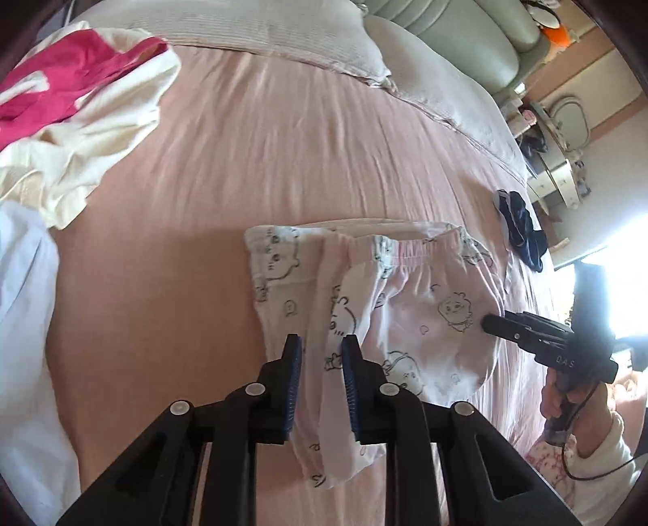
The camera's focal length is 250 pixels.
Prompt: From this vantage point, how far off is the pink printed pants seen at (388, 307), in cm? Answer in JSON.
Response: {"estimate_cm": 17.6}

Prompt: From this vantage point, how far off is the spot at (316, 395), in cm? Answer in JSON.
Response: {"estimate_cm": 13.6}

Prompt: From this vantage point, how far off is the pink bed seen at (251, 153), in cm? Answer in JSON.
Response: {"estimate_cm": 18.1}

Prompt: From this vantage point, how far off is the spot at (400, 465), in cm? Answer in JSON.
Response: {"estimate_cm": 4.5}

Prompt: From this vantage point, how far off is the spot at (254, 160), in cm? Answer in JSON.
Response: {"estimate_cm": 17.9}

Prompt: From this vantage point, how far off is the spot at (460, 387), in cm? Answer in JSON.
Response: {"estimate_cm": 18.1}

